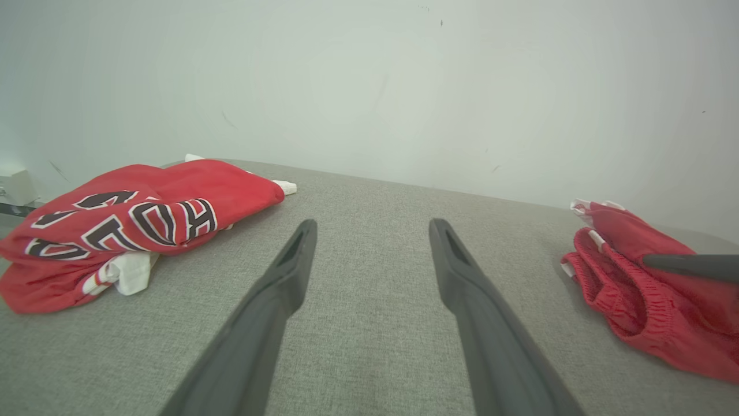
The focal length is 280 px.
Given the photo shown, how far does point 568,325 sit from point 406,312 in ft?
0.444

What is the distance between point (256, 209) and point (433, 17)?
43.6cm

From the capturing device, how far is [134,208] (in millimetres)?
194

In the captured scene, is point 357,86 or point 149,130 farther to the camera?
point 149,130

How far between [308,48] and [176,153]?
0.372 metres

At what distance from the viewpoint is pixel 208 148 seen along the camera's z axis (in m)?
0.595

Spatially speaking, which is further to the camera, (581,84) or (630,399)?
(581,84)

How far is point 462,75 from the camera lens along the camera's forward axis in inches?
19.90

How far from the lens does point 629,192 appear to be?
58.9cm

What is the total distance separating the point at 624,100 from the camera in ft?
1.669

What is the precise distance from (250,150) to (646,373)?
0.649 meters

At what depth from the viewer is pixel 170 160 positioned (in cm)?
61.1

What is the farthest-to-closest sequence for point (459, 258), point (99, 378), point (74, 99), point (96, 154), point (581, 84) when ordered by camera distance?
point (96, 154)
point (74, 99)
point (581, 84)
point (99, 378)
point (459, 258)

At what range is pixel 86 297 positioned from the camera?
0.617 ft

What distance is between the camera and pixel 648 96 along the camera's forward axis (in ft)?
1.649

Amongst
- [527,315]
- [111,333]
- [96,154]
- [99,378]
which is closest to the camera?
[99,378]

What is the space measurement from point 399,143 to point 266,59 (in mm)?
296

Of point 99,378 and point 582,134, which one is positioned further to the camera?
point 582,134

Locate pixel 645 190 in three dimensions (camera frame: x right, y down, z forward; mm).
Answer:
(608, -23, 586)

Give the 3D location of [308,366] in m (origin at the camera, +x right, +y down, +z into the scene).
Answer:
(-0.038, 0.103, 0.173)

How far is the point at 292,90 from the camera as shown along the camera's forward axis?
0.532 metres

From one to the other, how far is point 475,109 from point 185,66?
56.0 cm

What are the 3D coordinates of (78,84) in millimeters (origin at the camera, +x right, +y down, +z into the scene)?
(-604, -244, 547)
